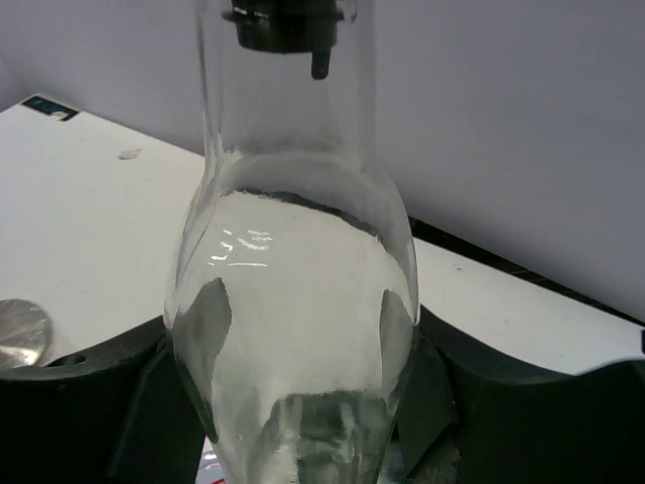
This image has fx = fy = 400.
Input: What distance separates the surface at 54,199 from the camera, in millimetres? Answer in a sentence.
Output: The range from the camera to the surface at 54,199 is 535 millimetres.
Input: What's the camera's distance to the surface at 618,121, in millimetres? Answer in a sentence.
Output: In camera coordinates, the surface at 618,121 has a depth of 340 millimetres.
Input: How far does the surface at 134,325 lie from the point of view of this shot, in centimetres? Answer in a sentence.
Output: The surface at 134,325 is at a depth of 42.1 centimetres.
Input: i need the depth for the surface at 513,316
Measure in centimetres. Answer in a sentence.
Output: Seen from the camera, the surface at 513,316 lies at a depth of 44.4 centimetres.
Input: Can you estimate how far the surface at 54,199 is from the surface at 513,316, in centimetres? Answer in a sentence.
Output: The distance of the surface at 513,316 from the surface at 54,199 is about 60.7 centimetres.
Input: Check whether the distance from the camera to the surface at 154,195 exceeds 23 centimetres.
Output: yes
